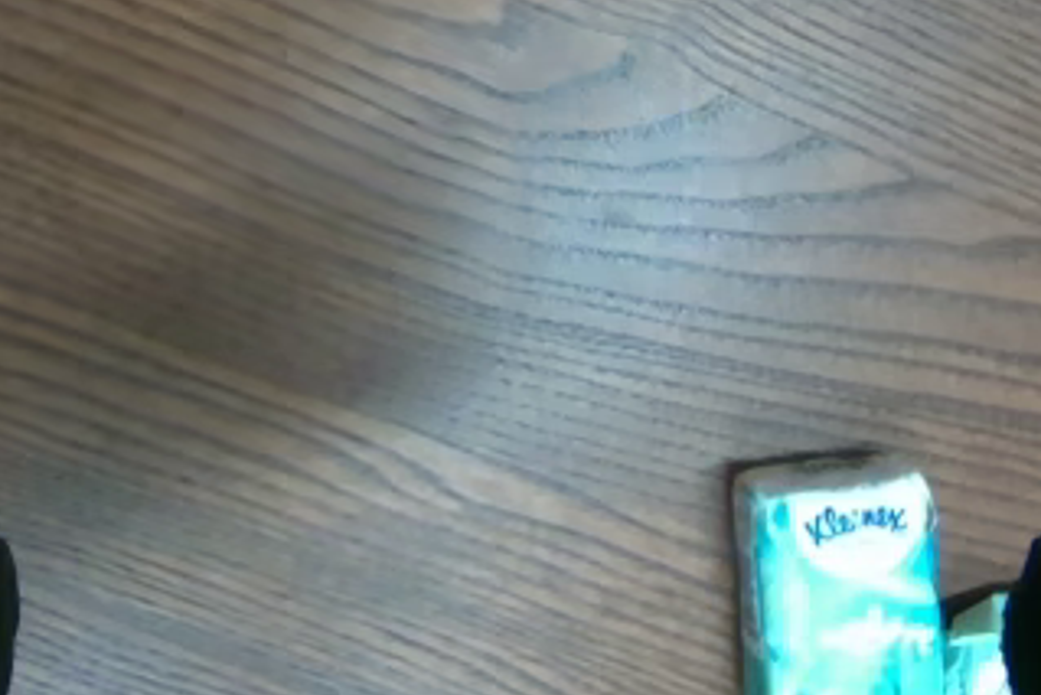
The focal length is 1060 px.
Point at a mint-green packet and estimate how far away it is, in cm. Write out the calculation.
Location: (833, 513)
Edge pixels: (743, 611), (939, 600)
Size in the image = sqrt((939 - 743)^2 + (611 - 600)^2) = 196 px
Actual size ≈ 5.2 cm
Distance = focal length * actual size / size in the image = 1060 * 5.2 / 196 = 28.1 cm
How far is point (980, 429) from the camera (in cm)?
32.1
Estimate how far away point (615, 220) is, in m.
0.301
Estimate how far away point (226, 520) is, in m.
0.291
